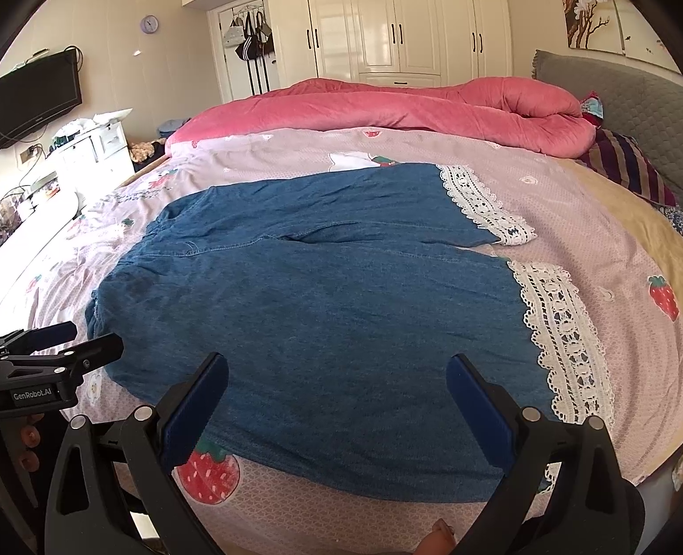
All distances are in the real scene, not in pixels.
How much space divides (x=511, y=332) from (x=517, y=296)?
0.038 m

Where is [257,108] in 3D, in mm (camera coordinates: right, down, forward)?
(-272, -558, 733)

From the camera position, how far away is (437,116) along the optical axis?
0.599 meters

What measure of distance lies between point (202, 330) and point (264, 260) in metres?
0.086

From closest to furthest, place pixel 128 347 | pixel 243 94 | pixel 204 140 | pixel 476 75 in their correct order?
pixel 128 347 → pixel 204 140 → pixel 476 75 → pixel 243 94

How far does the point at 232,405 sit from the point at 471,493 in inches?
5.76

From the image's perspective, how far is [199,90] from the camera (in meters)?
2.228

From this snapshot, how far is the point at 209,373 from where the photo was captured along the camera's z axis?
0.285 ft

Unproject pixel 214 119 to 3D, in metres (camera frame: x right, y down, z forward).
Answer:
(-0.457, -0.576, 0.780)

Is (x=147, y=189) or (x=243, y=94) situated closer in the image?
(x=147, y=189)

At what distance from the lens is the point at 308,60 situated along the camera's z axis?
1.997m

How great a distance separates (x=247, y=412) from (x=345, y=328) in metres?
0.084

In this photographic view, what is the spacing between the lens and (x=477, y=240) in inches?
9.89

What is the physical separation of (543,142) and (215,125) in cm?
108.0

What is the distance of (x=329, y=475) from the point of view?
0.111 m

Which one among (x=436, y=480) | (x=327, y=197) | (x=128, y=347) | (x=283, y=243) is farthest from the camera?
(x=327, y=197)

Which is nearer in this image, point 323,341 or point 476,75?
point 323,341

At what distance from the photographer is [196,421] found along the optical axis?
7.2 centimetres

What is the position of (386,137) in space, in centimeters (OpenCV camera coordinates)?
(10.3, -31.7, 54.9)

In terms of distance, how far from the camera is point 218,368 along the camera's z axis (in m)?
0.094

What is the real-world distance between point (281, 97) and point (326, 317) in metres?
0.859

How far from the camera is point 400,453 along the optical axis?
0.380 ft

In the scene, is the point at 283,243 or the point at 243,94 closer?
the point at 283,243
